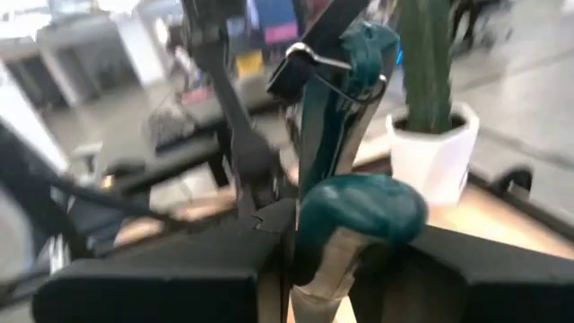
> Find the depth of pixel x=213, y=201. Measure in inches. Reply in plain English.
Pixel x=213, y=201 is at a depth of 27.1 in.
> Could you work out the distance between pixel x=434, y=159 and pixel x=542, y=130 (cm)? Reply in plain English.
The 3D distance between pixel x=434, y=159 and pixel x=542, y=130 comes to 237.3 cm.
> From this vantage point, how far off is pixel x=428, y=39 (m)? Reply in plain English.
The estimated depth of pixel x=428, y=39 from the camera is 0.403 m.
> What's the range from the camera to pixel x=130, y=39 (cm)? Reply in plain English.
The estimated depth of pixel x=130, y=39 from the camera is 411.8 cm.
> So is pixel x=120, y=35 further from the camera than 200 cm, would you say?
Yep
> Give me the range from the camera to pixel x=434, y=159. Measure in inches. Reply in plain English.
The z-distance from the camera to pixel x=434, y=159 is 17.6 in.
